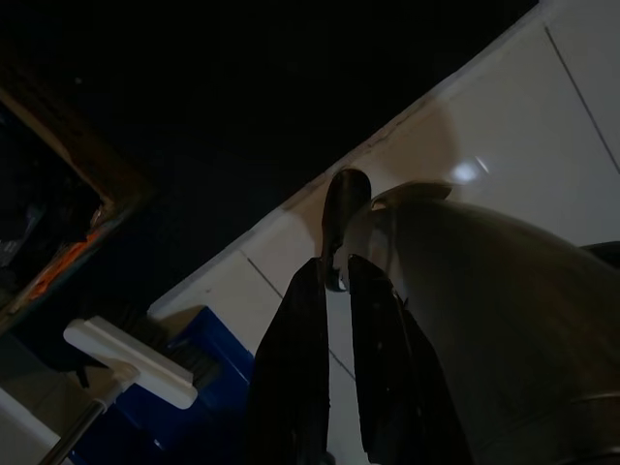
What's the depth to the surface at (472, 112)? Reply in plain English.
As far as I can tell, the surface at (472, 112) is 23.8 inches from the camera.

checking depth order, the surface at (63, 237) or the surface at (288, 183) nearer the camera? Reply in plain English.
In the depth comparison of the surface at (63, 237) and the surface at (288, 183), the closer one is the surface at (63, 237).

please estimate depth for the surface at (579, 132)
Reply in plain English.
The camera depth at the surface at (579, 132) is 24.9 inches.

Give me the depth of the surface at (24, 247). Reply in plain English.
The surface at (24, 247) is at a depth of 18.2 inches.

